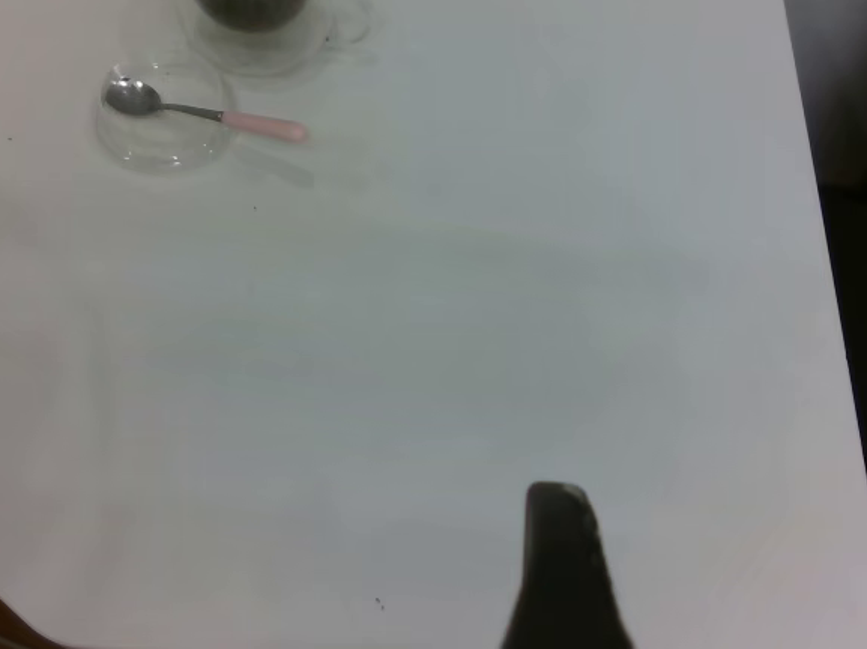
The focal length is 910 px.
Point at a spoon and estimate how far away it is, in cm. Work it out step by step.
Pixel: (131, 96)
Endpoints: (107, 91), (301, 142)
Size in the image = sqrt((301 - 107)^2 + (142 - 91)^2) = 201 px
Real size: about 12.5 cm
Depth = focal length * real size / size in the image = 910 * 12.5 / 201 = 56.6 cm
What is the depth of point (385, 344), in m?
0.509
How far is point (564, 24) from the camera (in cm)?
63.0
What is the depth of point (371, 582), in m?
0.448
